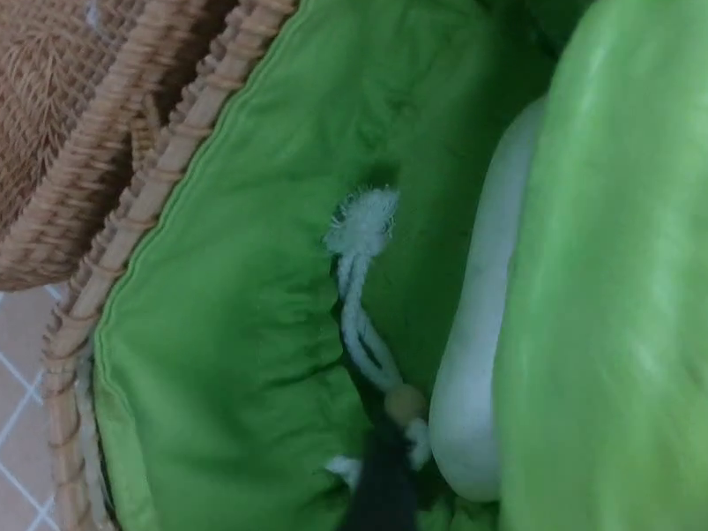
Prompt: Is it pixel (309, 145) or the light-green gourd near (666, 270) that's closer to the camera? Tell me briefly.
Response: The nearer one is the light-green gourd near (666, 270).

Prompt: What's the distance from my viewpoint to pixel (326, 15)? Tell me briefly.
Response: That's 6.7 in.

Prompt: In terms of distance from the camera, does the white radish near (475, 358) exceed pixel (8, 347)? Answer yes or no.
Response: no

